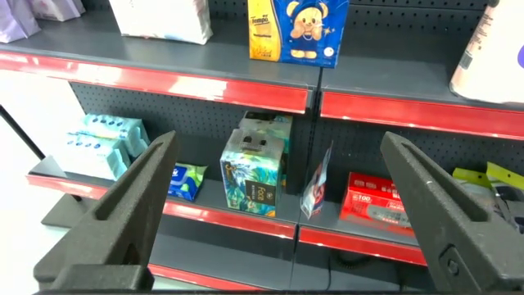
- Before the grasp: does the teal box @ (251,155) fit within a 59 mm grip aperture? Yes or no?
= no
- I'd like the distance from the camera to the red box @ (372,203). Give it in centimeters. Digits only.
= 64.6
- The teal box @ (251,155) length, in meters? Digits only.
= 0.212
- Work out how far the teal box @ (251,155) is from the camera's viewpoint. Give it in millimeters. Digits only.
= 614
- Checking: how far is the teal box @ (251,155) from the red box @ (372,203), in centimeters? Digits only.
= 31.2
